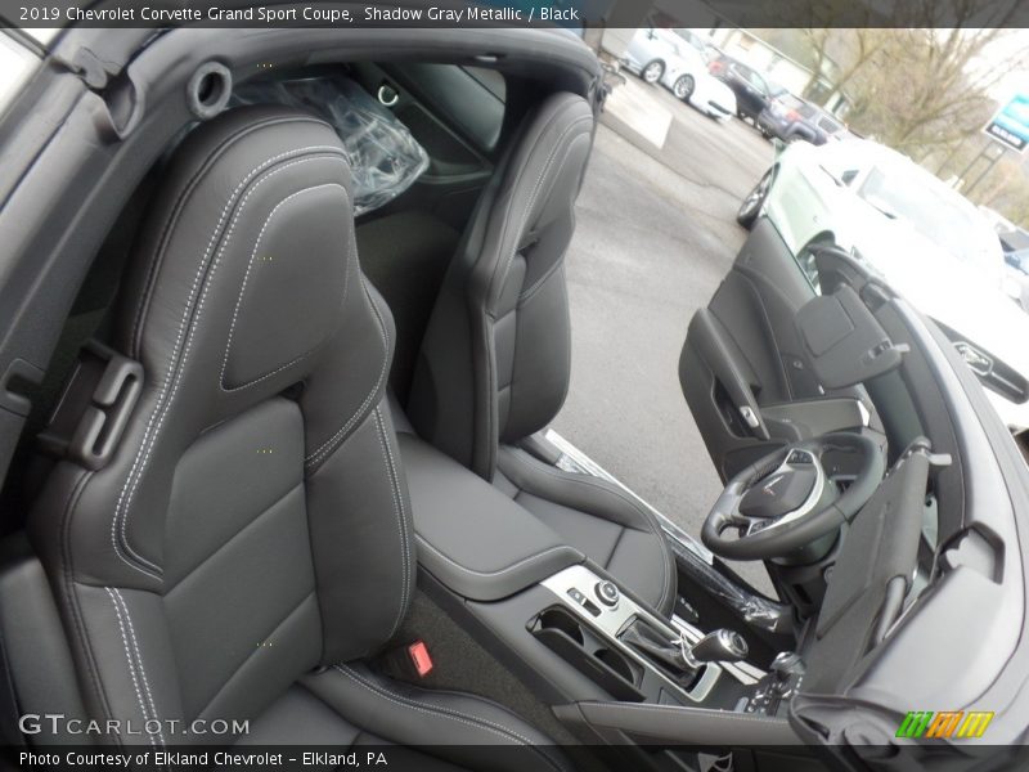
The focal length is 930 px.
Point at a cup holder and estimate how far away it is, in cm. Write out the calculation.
Pixel: (587, 652)
Endpoints: (538, 615), (642, 695)
Size in pixels = sqrt((642 - 538)^2 + (695 - 615)^2) = 131 px
True size: about 17.3 cm
Depth = focal length * true size / size in pixels = 930 * 17.3 / 131 = 122.8 cm
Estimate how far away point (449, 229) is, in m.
1.474
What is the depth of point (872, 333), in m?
1.368
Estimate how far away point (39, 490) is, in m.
0.774
